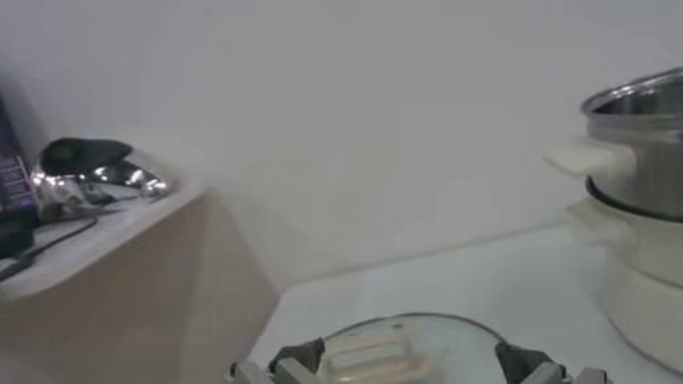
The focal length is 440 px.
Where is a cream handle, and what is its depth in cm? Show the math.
Position in the image: (587, 157)
Endpoints: (547, 154), (635, 160)
Span in pixels = √((635 − 547)² + (160 − 154)²) = 88 px
True span ≈ 7.3 cm
Depth = focal length × true span / span in pixels = 440 × 7.3 / 88 = 36.5 cm
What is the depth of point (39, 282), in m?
0.404
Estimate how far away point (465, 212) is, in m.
0.706
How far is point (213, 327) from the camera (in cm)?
80.4
